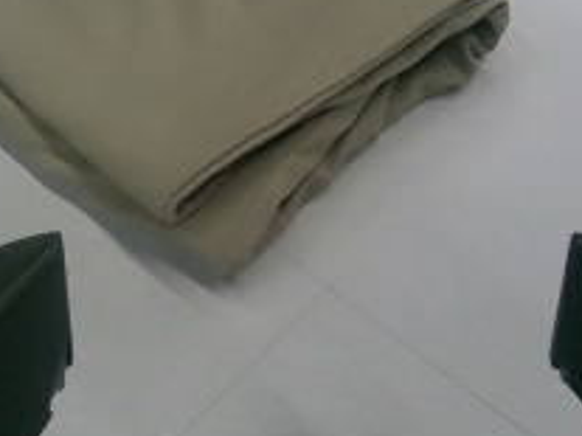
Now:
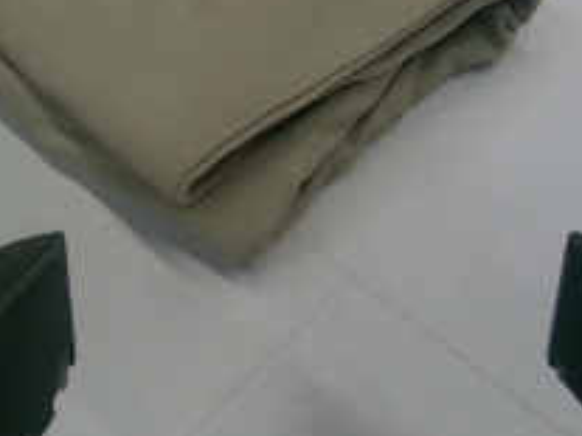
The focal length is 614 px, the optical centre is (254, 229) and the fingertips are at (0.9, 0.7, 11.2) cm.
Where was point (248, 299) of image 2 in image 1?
[232, 310]
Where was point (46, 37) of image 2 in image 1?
[42, 67]
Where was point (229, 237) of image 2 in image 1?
[214, 253]
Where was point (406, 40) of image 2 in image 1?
[377, 68]
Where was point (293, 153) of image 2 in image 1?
[273, 174]
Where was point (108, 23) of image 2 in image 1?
[100, 54]
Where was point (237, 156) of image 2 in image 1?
[220, 177]
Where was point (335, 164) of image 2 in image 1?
[313, 184]
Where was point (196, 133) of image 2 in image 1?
[182, 156]
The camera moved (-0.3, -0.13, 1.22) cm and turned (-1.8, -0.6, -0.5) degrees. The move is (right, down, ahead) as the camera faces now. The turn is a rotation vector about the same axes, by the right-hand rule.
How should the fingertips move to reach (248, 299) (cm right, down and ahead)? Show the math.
In image 1: (232, 310)
Lens distortion: small
With the camera's turn undone = (232, 310) rotated by (1.8, 0.6, 0.5) degrees = (238, 290)
Parallax in x = 238 - 248 = -10 px
Pixels from centre = 238 - 254 = -16 px
Depth = (focal length * move right - pixels from centre * move ahead) / parallax = (614 * (-0.3) - (-16) * 1.22) / (-10) = (-184.2 - (-19.52)) / (-10) = -164.68 / (-10) = 16.5 cm
Right of the camera = (x - centre x) * depth / focal length = (248 - 254) * 16.5 / 614 = -0.2 cm
Down from the camera = (y - centre y) * depth / focal length = (299 - 229) * 16.5 / 614 = 1.9 cm
From the fingertips = (right, down, depth) - fingertips = (-0.2, 1.9, 16.5) - (0.9, 0.7, 11.2) = (-1.1, 1.2, 5.3) cm
Is that point where the fingertips would close? no
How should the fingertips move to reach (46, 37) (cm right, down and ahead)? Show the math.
In image 1: (42, 67)
Lens distortion: small
With the camera's turn undone = (42, 67) rotated by (1.8, 0.6, 0.5) degrees = (49, 45)
Parallax in y = 45 - 37 = 8 px, too small to triangulate
Depth ~ 20.3 cm
Right of the camera = (x - centre x) * depth / focal length = (46 - 254) * 20.3 / 614 = -6.9 cm
Down from the camera = (y - centre y) * depth / focal length = (37 - 229) * 20.3 / 614 = -6.3 cm
From the fingertips = (right, down, depth) - fingertips = (-6.9, -6.3, 20.3) - (0.9, 0.7, 11.2) = (-7.8, -7.0, 9.1) cm
Is that point where the fingertips would close? no
